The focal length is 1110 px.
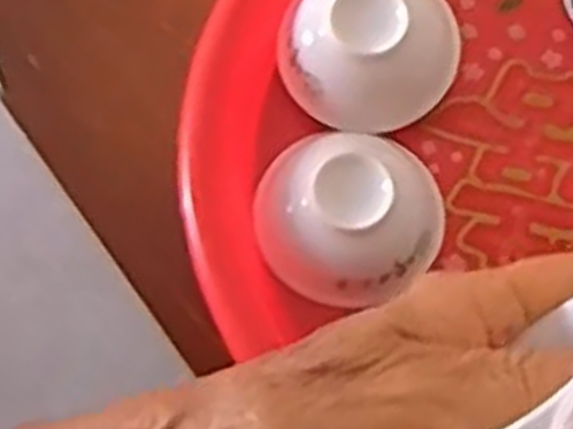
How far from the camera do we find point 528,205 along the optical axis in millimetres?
375

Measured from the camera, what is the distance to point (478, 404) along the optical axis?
27.0cm

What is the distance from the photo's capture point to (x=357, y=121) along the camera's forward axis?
37.2cm

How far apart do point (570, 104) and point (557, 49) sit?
0.02 m

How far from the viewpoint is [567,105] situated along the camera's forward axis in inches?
15.28

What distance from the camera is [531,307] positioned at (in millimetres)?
291

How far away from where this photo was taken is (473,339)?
0.913ft

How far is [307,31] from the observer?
1.240 feet

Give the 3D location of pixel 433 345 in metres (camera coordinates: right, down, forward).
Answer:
(0.036, 0.032, 0.274)

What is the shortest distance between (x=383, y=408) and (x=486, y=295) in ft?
0.14

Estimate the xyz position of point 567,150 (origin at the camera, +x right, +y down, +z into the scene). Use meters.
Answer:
(0.098, -0.022, 0.381)

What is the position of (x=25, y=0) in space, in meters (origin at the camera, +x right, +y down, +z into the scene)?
(-0.094, -0.078, 0.405)

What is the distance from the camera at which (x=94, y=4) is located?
15.67 inches

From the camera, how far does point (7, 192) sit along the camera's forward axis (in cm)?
112.0
